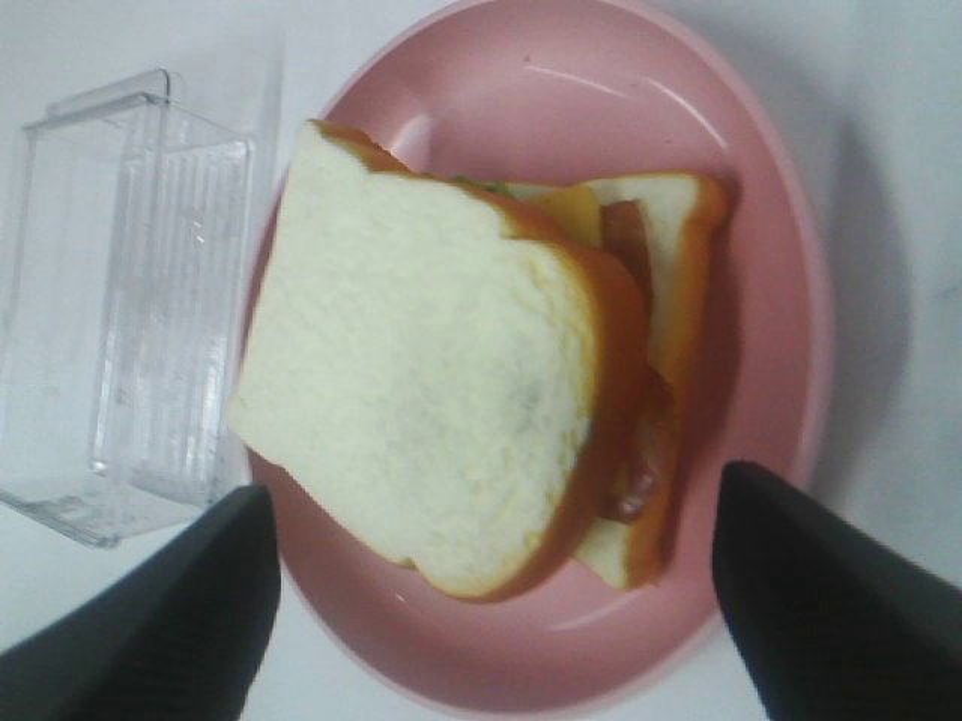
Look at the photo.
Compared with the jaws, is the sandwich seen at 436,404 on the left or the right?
left

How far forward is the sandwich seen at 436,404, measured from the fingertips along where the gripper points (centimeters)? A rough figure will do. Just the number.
7

